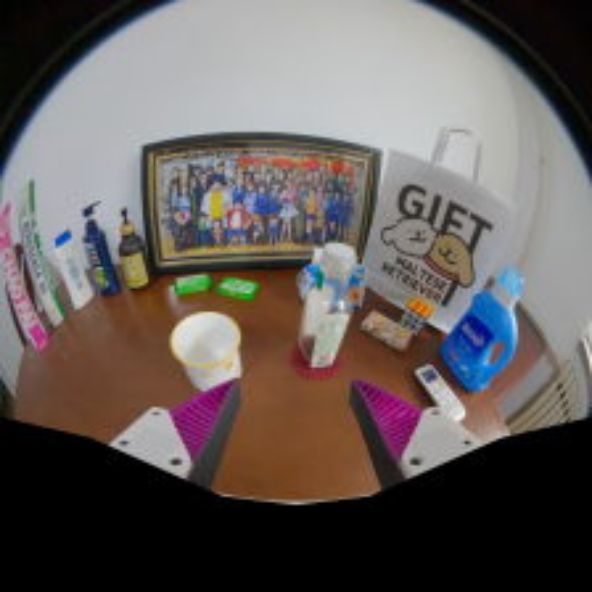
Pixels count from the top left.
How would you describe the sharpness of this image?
The image is somewhat soft and low in resolution, although the main objects remain recognisable.
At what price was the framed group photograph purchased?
Cannot be determined from the photo.
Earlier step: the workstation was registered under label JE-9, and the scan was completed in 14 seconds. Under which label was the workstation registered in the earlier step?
Label JE-9.
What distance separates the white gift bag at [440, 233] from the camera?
15.5 inches.
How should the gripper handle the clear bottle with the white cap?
It should grasp the bottle gently around its body and keep it upright while lifting.
